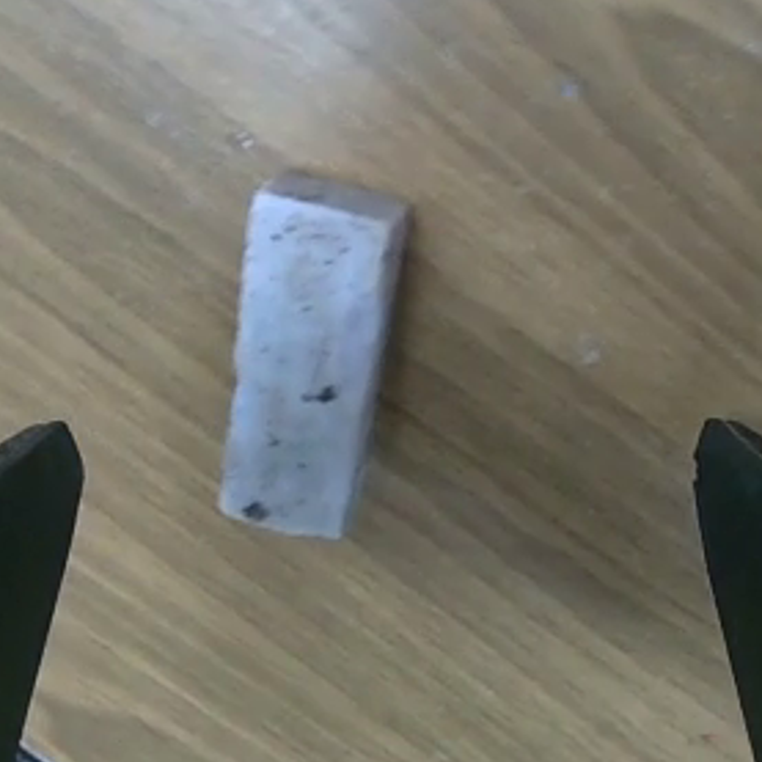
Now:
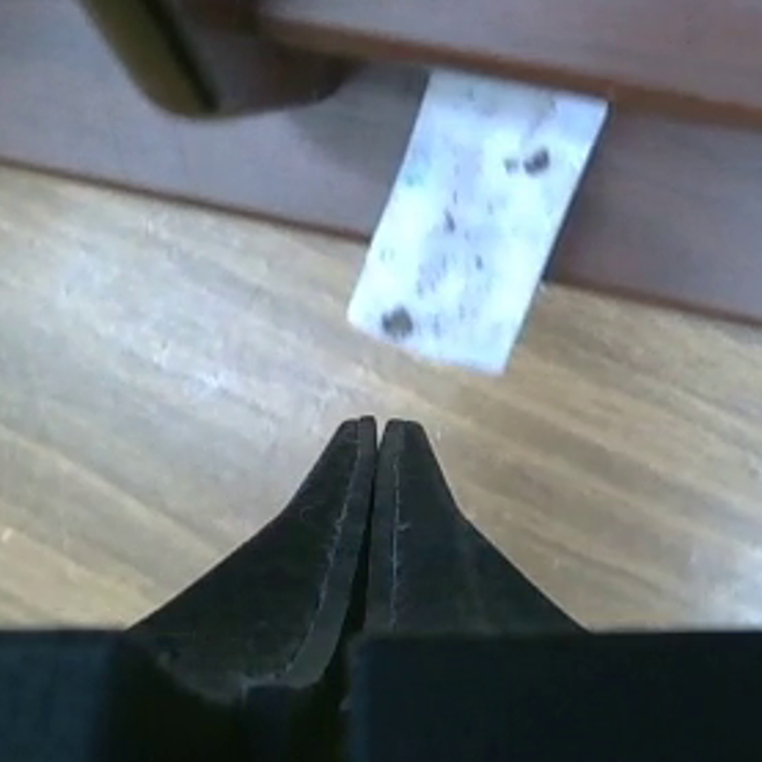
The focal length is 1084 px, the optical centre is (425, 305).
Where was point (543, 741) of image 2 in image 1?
on the gripper
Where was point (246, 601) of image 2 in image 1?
on the gripper
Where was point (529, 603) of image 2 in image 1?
on the gripper
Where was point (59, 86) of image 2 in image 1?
out of view
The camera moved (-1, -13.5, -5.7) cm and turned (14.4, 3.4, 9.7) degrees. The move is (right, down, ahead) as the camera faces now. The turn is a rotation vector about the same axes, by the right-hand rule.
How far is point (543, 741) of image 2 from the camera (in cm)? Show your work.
Same point in image 1: it moves with the camera, so can't triangulate
Depth by eye ≈ 3.2 cm
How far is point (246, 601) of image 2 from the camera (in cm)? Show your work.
Same point in image 1: it moves with the camera, so can't triangulate
Depth by eye ≈ 8.6 cm
